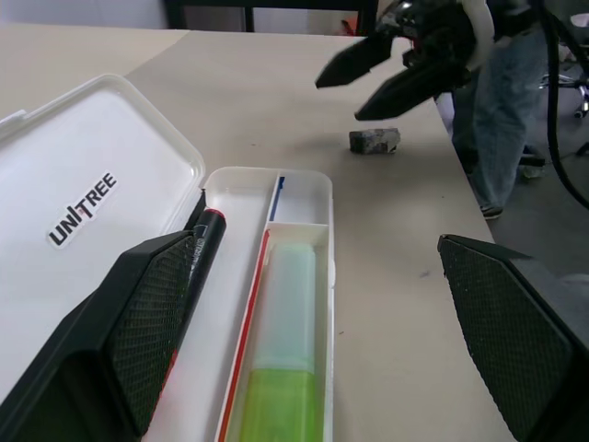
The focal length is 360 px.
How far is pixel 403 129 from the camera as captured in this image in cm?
33.1

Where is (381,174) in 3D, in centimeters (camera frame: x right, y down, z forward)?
(6.5, -3.6, 27.1)

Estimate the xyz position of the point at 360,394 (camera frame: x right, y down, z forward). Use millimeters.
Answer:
(27, 69, 145)

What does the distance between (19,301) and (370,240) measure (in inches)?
6.59

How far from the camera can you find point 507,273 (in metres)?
0.071

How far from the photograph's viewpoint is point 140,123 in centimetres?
21.1

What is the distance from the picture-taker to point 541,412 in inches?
2.46

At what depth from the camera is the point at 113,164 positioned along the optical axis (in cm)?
18.2

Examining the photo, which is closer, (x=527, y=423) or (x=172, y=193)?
(x=527, y=423)

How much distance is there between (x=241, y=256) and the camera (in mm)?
206

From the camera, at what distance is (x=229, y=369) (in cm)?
15.6

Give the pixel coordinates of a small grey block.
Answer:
(373, 140)

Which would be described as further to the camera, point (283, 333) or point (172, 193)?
point (172, 193)

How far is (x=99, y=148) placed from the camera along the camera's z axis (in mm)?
177

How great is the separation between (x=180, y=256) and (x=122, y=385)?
36 millimetres

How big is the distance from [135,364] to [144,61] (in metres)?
0.506

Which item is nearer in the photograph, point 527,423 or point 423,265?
point 527,423

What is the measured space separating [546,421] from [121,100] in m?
0.225
